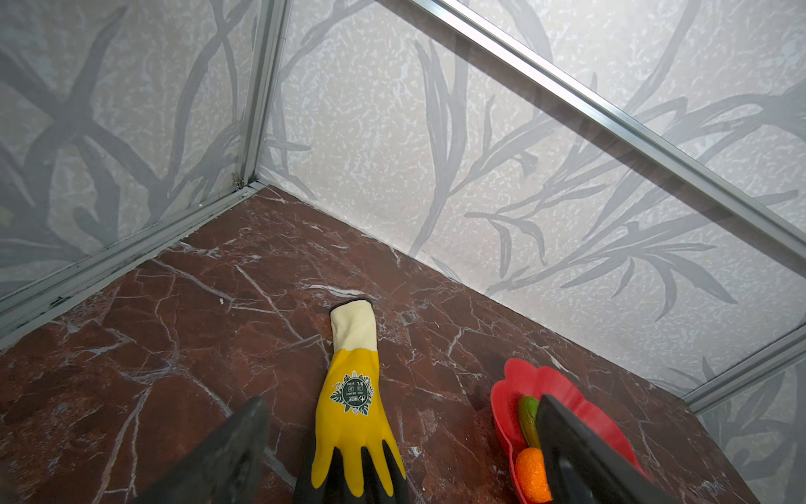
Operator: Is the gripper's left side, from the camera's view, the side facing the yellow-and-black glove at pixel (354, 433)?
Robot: yes
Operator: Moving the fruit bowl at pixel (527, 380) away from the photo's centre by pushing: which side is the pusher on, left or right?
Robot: left
